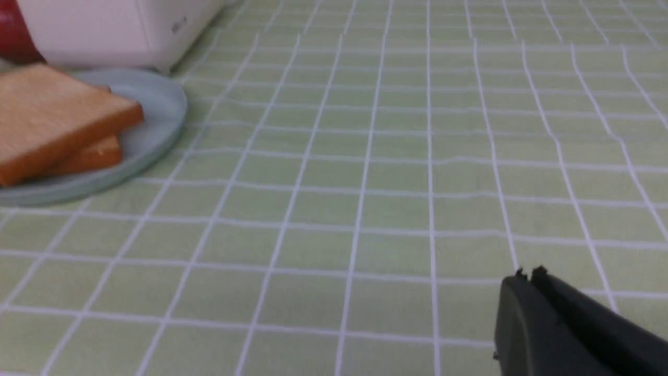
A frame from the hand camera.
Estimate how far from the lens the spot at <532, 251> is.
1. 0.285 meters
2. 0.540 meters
1
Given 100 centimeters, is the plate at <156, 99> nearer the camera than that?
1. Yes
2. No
1
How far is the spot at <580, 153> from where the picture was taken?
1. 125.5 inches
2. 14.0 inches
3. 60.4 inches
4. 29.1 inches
2
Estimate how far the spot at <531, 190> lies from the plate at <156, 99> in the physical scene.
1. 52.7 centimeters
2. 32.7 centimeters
2
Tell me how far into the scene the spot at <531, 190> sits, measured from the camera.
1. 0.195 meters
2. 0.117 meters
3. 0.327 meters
3
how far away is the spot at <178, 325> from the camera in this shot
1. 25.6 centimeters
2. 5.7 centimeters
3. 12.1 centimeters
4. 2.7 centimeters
1
